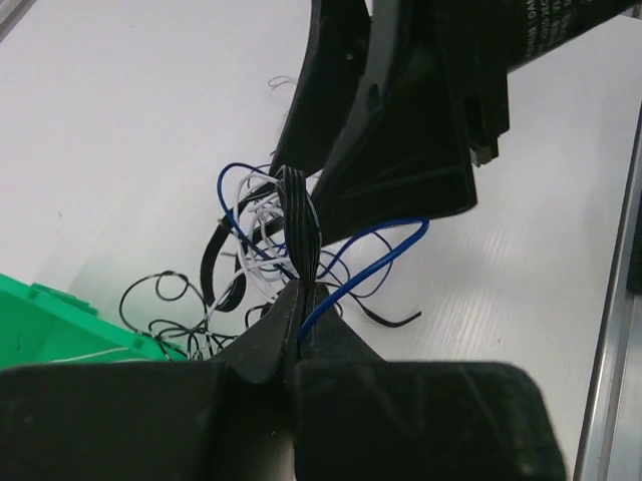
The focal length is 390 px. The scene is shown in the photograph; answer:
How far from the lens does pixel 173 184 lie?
386mm

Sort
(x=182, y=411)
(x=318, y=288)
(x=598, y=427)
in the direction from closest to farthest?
(x=182, y=411)
(x=318, y=288)
(x=598, y=427)

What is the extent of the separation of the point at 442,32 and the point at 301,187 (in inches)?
2.56

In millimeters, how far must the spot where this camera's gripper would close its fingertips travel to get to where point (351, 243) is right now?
213

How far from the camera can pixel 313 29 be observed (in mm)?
171

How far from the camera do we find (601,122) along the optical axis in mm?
399

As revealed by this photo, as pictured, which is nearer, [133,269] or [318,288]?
[318,288]

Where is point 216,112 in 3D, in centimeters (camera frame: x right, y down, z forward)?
(-11.3, -14.1, 41.2)

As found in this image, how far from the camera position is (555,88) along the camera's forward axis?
1.358 feet

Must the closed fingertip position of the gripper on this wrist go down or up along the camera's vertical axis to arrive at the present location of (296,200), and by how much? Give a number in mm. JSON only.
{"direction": "up", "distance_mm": 32}

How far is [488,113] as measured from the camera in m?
0.145

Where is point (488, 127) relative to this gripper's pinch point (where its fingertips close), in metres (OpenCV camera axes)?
(0.069, -0.062, 0.001)

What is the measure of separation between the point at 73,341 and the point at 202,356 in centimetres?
11.3

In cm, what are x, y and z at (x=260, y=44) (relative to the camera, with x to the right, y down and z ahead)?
(-7.2, -22.8, 44.1)

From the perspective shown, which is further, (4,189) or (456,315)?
(4,189)

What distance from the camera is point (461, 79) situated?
0.125 meters

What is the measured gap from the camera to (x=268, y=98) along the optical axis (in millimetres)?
417

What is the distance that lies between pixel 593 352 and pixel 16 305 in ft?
1.510

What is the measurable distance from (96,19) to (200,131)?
0.211 meters

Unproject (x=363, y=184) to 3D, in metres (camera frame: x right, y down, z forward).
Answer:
(0.016, -0.025, 0.159)

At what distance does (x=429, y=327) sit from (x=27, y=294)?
309 millimetres

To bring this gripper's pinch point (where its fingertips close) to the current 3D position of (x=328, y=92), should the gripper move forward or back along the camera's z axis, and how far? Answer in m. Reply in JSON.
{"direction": "forward", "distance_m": 0.034}

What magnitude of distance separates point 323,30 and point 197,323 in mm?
262

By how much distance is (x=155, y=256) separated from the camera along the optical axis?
0.362 m

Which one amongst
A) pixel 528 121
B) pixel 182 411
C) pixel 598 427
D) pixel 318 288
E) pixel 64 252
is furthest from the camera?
pixel 528 121

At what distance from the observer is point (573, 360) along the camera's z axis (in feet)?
1.070

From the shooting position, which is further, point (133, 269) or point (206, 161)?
point (206, 161)
